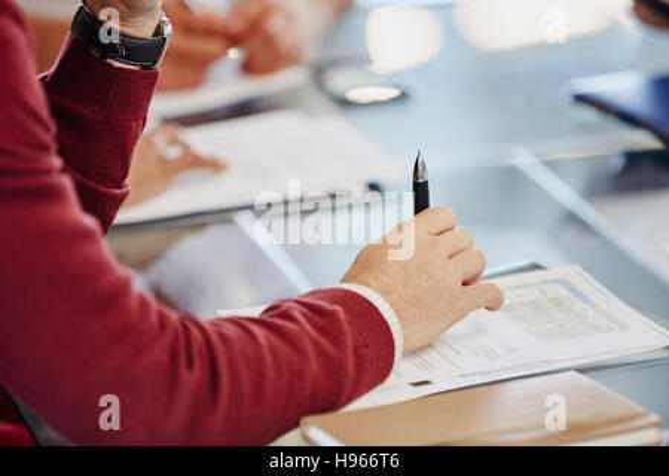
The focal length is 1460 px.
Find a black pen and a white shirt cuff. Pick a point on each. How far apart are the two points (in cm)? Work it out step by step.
Black pen: pixel (419, 186), depth ≈ 109.2 cm
White shirt cuff: pixel (382, 311), depth ≈ 100.2 cm
Gap in the image plane ≈ 9.4 cm
Depth gap = 109.2 − 100.2 = 9.0 cm
Distance = √(gap in the image plane² + depth gap²) = √(9.4² + 9.0²) = 13.0 cm
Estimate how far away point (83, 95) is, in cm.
113.1
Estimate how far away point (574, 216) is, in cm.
132.5
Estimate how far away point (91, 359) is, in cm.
88.2
